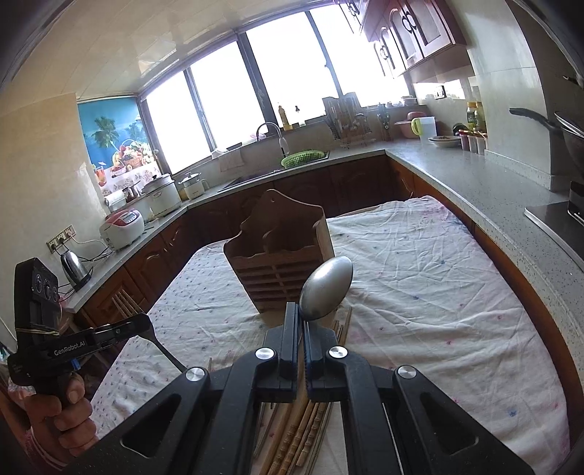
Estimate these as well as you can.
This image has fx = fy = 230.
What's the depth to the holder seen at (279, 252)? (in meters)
It's about 0.288 m away.
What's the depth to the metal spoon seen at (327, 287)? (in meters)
It's about 0.112 m away.
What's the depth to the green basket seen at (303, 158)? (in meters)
It's about 1.388 m away.
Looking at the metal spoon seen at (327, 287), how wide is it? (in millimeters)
About 21 mm, judging by the image.
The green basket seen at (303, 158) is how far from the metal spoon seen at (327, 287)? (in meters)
Somewhere around 1.418 m.
